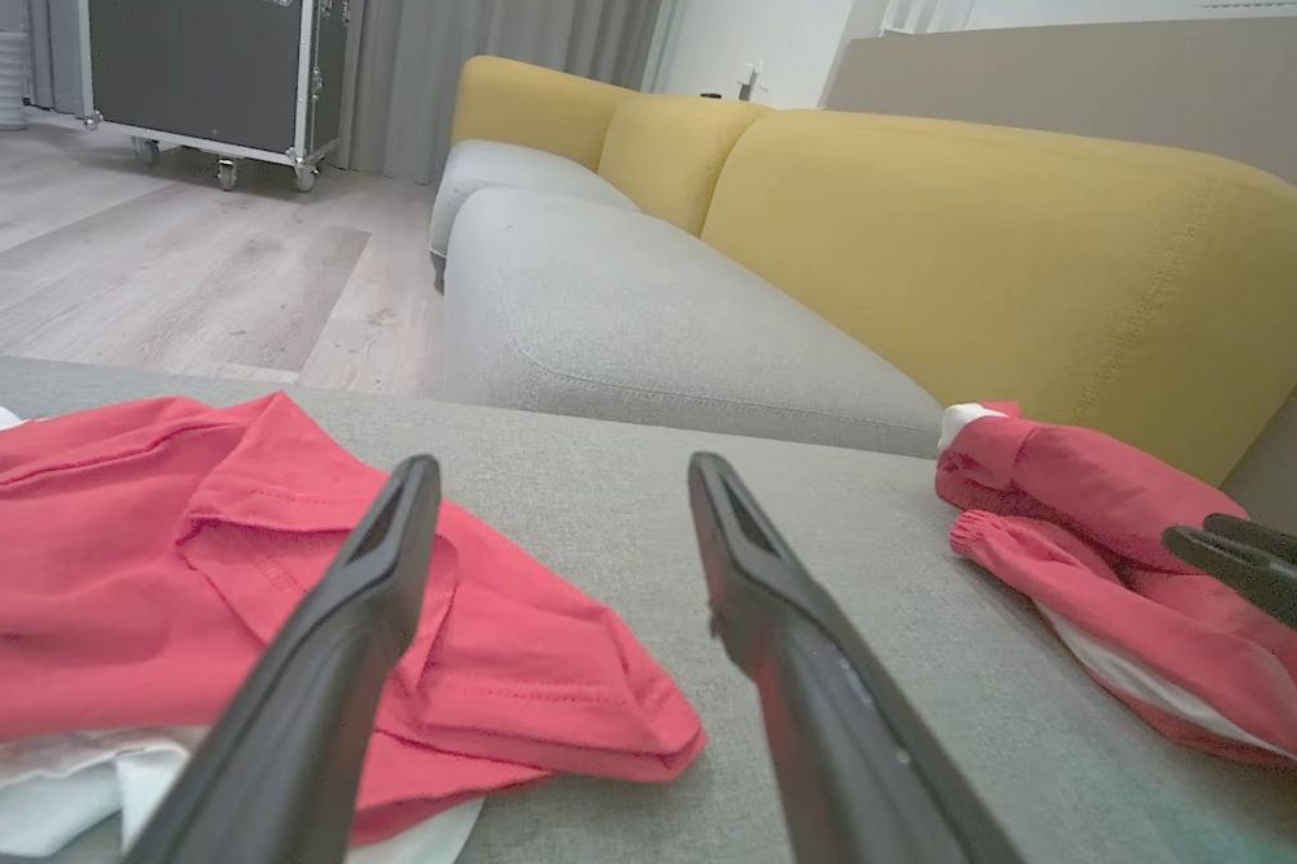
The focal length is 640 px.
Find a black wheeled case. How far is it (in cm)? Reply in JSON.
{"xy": [207, 43], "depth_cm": 202.5}
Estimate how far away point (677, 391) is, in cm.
61.3
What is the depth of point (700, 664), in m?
0.225
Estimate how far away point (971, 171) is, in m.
0.842
